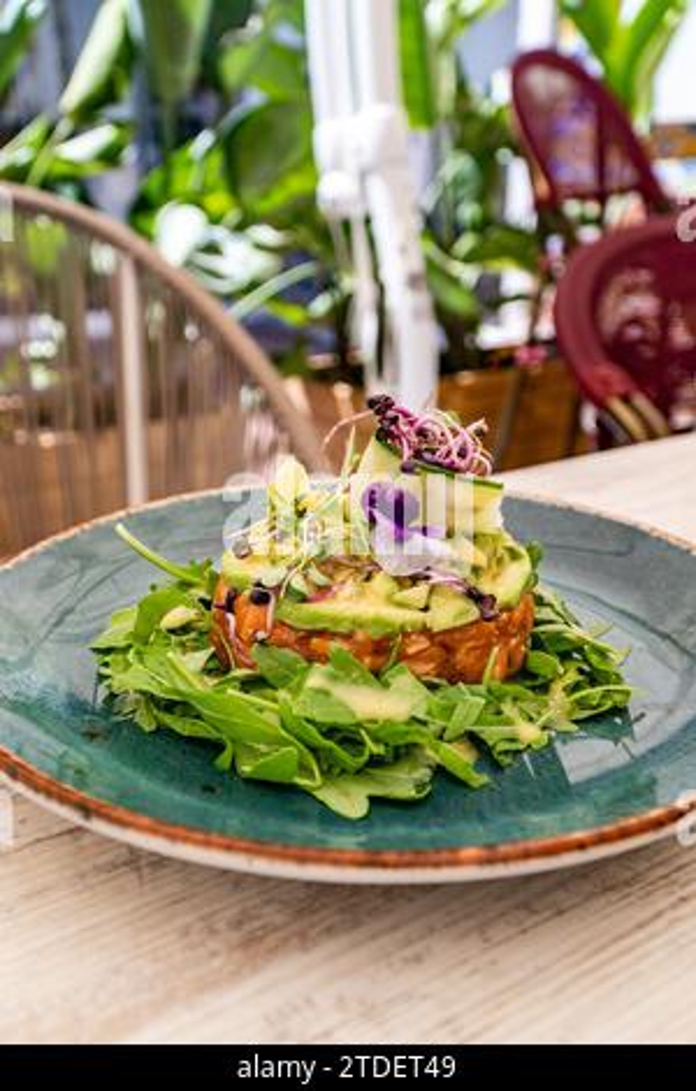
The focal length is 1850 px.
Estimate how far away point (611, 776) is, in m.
0.634
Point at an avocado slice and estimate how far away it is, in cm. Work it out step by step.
Position in the image: (351, 616)
Edge pixels: (277, 611), (425, 620)
Apparent size = sqrt((425 - 277)**2 + (620 - 611)**2) = 148 px
Actual size ~ 5.3 cm
Distance = focal length * actual size / apparent size = 1850 * 5.3 / 148 = 66.2 cm
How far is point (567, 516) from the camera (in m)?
0.867
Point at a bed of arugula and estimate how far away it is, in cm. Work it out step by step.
Position in the image: (321, 723)
Edge pixels: (103, 681), (618, 709)
Apparent size = sqrt((618 - 103)**2 + (709 - 681)**2) = 516 px
Actual size ~ 18.0 cm
Distance = focal length * actual size / apparent size = 1850 * 18.0 / 516 = 64.5 cm
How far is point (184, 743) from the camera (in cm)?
64.8
